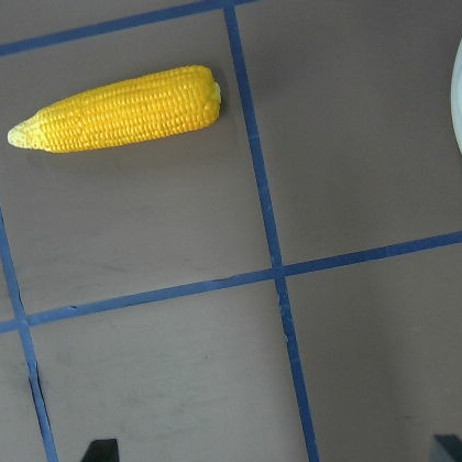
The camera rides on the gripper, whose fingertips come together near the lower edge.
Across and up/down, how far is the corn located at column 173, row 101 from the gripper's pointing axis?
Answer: left: 0.058 m, up: 0.162 m
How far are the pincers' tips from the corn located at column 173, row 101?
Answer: approx 0.315 m
